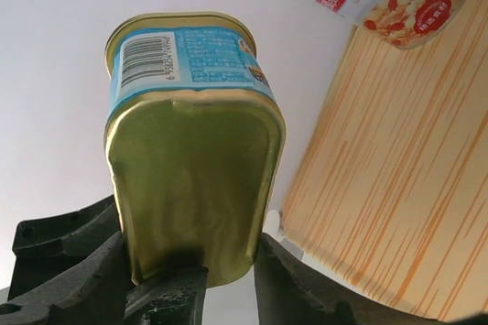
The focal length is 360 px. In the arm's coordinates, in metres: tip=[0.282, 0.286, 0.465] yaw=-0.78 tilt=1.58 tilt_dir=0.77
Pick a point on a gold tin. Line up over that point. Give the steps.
Gold tin: pixel (193, 154)
Going straight down, the gripper lands at: (434, 292)
Error right in the picture ≈ 0.052 m, after correcting for the viewing angle (in raw pixels, the point is left of the landing spot)
Error up in the picture ≈ -0.008 m, after correcting for the viewing angle (in raw pixels, the point is above the landing spot)
Picture right, in the arm's axes = (cos(yaw), sin(yaw)) = (cos(-0.78), sin(-0.78)) = (0.711, -0.703)
Picture up, in the arm's axes = (-sin(yaw), cos(yaw)) = (0.703, 0.711)
Move = error right × picture right + error up × picture up = 0.052 × (0.711, -0.703) + (-0.008) × (0.703, 0.711) = (0.031, -0.042) m
New position = tip + move = (0.282, 0.286) + (0.031, -0.042) = (0.313, 0.244) m
Distance to move = √(0.031² + (-0.042)²) = 0.052 m
Lined up already (within 0.02 m)? 0.052 ≥ 0.02, so no
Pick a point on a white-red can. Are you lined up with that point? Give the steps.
White-red can: pixel (406, 10)
Going straight down, the gripper lands at: (434, 292)
Error right in the picture ≈ 0.077 m, after correcting for the viewing angle (in raw pixels, the point is left of the landing spot)
Error up in the picture ≈ 0.171 m
Picture right, in the arm's axes = (cos(yaw), sin(yaw)) = (cos(-0.78), sin(-0.78)) = (0.711, -0.703)
Picture up, in the arm's axes = (-sin(yaw), cos(yaw)) = (0.703, 0.711)
Move = error right × picture right + error up × picture up = 0.077 × (0.711, -0.703) + 0.171 × (0.703, 0.711) = (0.175, 0.067) m
New position = tip + move = (0.282, 0.286) + (0.175, 0.067) = (0.457, 0.353) m
Distance to move = √(0.175² + 0.067²) = 0.187 m
Lined up (within 0.02 m)? 0.187 ≥ 0.02, so no
